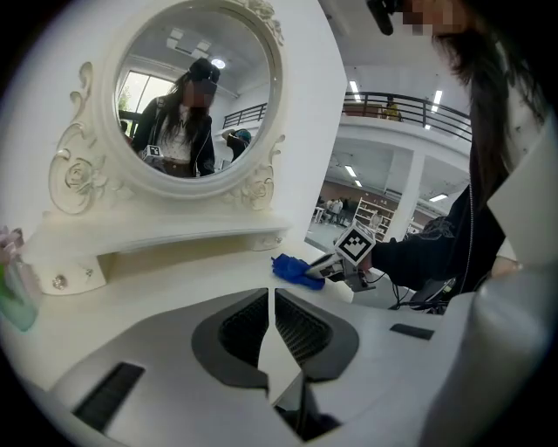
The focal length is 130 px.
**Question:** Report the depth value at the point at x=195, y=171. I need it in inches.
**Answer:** 12.4 inches

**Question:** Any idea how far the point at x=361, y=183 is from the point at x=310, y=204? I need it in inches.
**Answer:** 157.0 inches

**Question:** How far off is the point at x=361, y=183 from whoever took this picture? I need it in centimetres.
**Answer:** 377.3 centimetres

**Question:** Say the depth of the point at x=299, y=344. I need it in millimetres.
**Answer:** 72 millimetres

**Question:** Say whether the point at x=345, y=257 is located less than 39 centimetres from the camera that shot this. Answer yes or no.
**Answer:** yes

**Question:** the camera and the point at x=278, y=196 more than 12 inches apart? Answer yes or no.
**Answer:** yes

